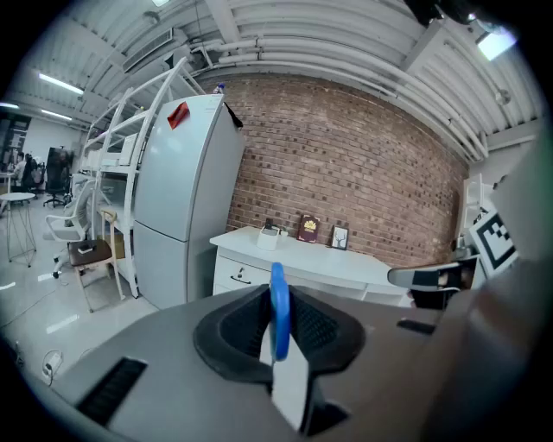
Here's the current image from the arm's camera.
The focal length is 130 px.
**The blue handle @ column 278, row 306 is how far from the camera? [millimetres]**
83

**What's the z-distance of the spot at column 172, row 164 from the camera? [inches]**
23

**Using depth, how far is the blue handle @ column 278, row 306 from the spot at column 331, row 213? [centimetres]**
116

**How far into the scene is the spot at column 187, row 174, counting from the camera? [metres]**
0.58

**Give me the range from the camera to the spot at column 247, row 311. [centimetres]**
7

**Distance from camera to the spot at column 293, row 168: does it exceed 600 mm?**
Yep

